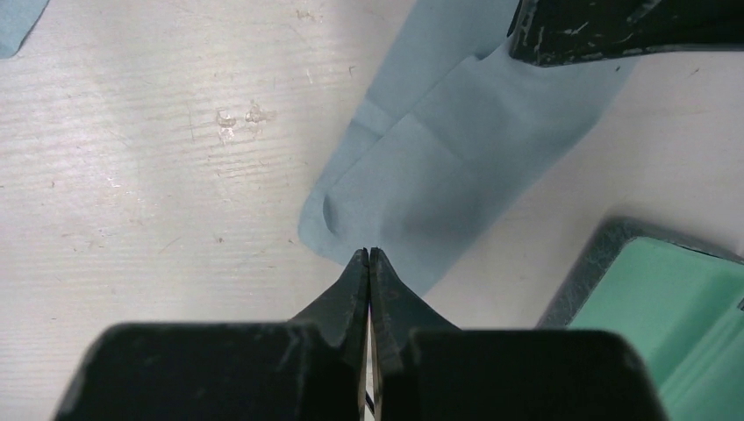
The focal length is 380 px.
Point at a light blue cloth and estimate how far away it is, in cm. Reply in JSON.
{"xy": [461, 131], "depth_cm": 15.1}
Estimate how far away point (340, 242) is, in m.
0.17
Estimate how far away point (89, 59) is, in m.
0.14
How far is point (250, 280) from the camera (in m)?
0.18
